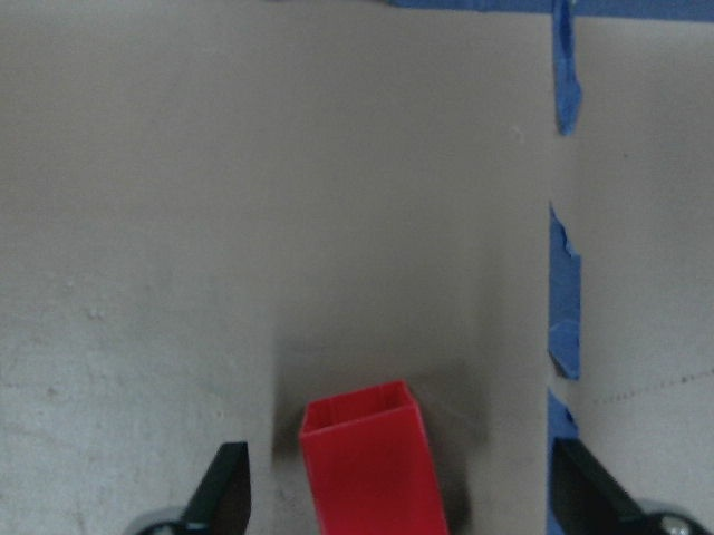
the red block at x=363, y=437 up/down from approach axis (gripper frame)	0.019 m up
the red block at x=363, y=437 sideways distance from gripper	0.011 m left
